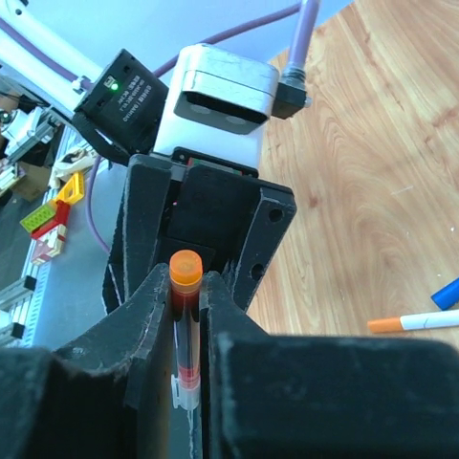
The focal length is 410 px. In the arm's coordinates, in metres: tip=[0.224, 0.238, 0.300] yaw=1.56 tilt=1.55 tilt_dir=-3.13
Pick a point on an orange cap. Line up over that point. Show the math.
Orange cap: pixel (185, 260)
Spot straight below the gripper: (409, 425)
Offset right in the image ≈ 0.014 m (measured parallel to the ground, though from here the point appears left of the landing spot)
Offset up in the image ≈ -0.008 m (measured parallel to the ground, though from here the point appears above the landing spot)
Image right, in the arm's axes = (cos(yaw), sin(yaw)) = (cos(1.56), sin(1.56)) = (0.011, 1.000)
Image up, in the arm's axes = (-sin(yaw), cos(yaw)) = (-1.000, 0.011)
Move = offset right * image right + offset up * image up = 0.014 * (0.011, 1.000) + (-0.008) * (-1.000, 0.011) = (0.008, 0.014) m
New position = tip + move = (0.224, 0.238) + (0.008, 0.014) = (0.232, 0.252) m
Length of the move = sqrt(0.008^2 + 0.014^2) = 0.016 m
Lined up already (within 0.02 m)? 0.016 < 0.02, so yes
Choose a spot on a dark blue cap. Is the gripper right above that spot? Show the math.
Dark blue cap: pixel (458, 289)
Spot straight below the gripper: (409, 425)
Offset right in the image ≈ 0.072 m
Offset up in the image ≈ 0.094 m
Image right, in the arm's axes = (cos(yaw), sin(yaw)) = (cos(1.56), sin(1.56)) = (0.011, 1.000)
Image up, in the arm's axes = (-sin(yaw), cos(yaw)) = (-1.000, 0.011)
Move = offset right * image right + offset up * image up = 0.072 * (0.011, 1.000) + 0.094 * (-1.000, 0.011) = (-0.093, 0.073) m
New position = tip + move = (0.224, 0.238) + (-0.093, 0.073) = (0.131, 0.311) m
Length of the move = sqrt((-0.093)^2 + 0.073^2) = 0.118 m
Lined up (within 0.02 m)? 0.118 >= 0.02, so no
